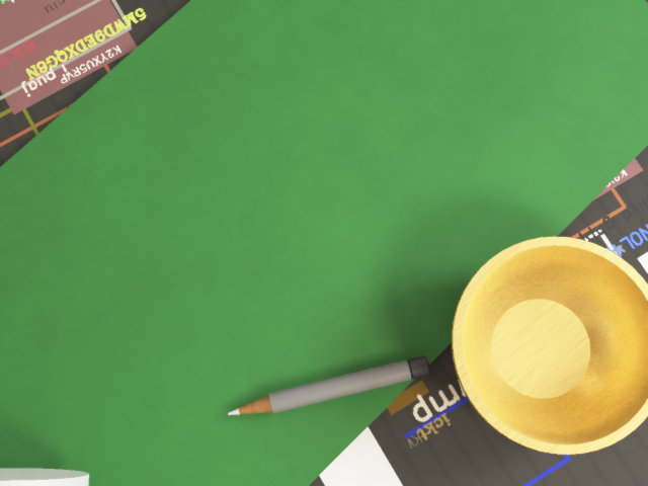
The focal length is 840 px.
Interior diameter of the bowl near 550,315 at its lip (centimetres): 8.3
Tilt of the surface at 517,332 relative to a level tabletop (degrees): 0
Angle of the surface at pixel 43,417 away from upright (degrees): 90
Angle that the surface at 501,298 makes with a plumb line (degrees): 48
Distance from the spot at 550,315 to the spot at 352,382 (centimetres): 9.7
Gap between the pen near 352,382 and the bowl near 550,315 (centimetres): 1.6
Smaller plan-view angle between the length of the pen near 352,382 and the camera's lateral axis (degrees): 14
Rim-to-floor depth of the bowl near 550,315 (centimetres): 3.3
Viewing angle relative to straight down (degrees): 11
